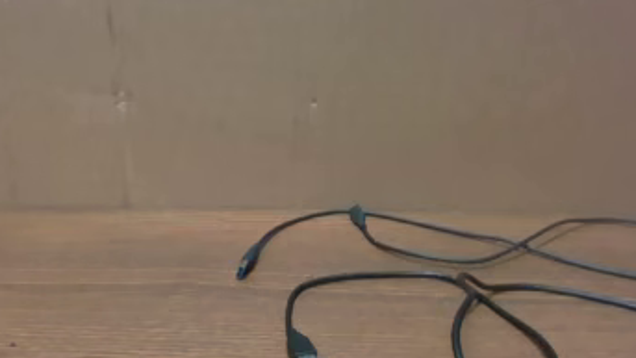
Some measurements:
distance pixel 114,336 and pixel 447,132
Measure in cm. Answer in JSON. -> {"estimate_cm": 37.5}
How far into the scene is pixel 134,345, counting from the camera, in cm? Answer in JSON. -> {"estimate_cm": 40.6}
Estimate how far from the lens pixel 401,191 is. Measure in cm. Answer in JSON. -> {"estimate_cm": 63.7}
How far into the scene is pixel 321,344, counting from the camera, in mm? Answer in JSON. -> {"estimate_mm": 418}
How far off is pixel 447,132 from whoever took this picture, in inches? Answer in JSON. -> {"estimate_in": 24.3}
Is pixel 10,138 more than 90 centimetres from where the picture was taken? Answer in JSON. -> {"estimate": false}
